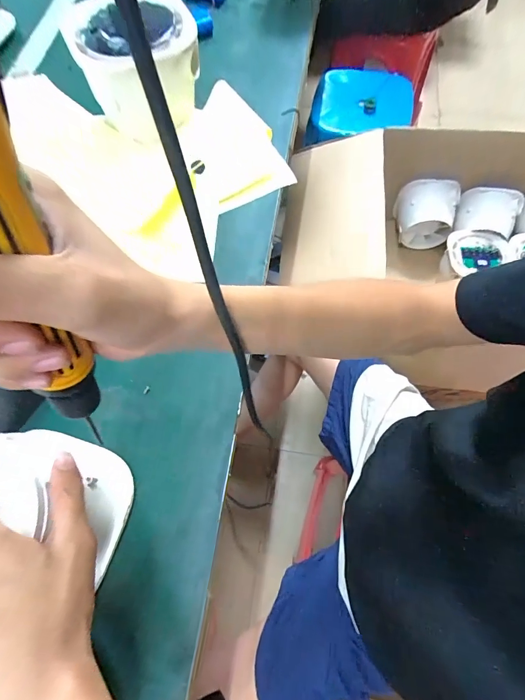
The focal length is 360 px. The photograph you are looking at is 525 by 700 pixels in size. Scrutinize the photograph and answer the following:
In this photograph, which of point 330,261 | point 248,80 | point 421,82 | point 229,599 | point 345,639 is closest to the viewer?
point 345,639

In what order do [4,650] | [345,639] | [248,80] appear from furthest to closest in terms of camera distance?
[248,80] > [345,639] > [4,650]

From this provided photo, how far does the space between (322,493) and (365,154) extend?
79.9 centimetres

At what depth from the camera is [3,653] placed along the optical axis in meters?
0.166

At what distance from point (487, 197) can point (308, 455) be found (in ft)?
2.588

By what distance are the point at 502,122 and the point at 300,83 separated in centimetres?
171.2

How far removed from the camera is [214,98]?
1.595 ft

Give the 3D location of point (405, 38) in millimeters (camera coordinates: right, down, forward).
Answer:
(434, -937, 1164)

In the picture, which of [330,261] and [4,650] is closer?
[4,650]

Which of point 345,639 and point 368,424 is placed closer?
point 345,639

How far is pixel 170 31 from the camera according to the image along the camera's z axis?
0.413m

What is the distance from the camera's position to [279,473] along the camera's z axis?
998mm

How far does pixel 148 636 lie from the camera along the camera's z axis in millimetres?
279

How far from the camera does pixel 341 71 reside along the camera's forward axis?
1069 mm

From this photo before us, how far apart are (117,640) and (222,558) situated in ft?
2.112

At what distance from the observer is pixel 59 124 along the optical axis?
48.1 cm

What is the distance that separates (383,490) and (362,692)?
25.0cm

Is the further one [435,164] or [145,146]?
[435,164]

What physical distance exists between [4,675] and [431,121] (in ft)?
6.644

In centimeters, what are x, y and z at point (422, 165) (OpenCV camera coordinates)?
(36.8, -41.7, 85.9)

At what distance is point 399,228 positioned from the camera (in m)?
0.929

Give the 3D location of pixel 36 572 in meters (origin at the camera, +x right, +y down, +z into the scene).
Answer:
(-0.125, 0.123, 0.189)

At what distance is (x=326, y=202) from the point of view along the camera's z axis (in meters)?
0.951
